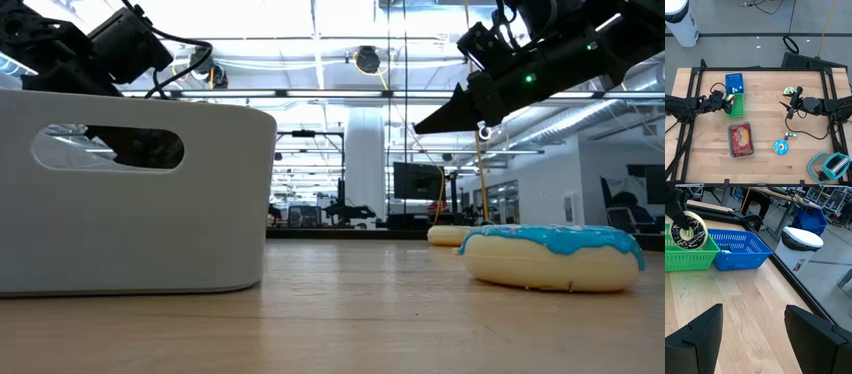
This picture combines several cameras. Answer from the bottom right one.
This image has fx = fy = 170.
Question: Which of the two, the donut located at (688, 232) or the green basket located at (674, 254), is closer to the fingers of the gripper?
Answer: the green basket

